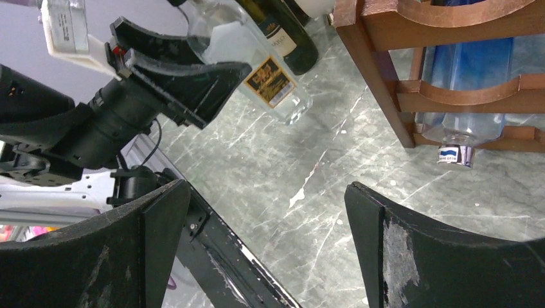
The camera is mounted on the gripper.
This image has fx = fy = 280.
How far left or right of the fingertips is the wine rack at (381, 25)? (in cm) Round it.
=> About 7 centimeters right.
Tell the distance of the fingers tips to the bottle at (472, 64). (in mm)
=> It's 280 millimeters.
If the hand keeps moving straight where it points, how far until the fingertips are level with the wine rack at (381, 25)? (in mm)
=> Roughly 97 millimeters ahead of the tips.
